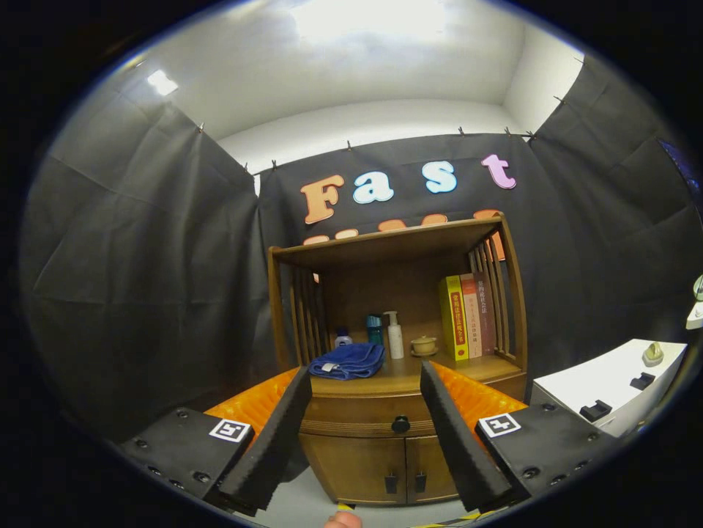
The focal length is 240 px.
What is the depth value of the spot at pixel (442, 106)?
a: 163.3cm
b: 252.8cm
a

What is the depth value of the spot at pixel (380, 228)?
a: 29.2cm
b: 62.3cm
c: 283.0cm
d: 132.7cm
d

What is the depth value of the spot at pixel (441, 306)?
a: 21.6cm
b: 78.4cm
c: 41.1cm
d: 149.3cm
b

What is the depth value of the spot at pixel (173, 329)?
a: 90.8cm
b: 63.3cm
b

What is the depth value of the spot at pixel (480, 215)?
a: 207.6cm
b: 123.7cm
b

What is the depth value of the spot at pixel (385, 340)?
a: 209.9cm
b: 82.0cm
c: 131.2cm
b

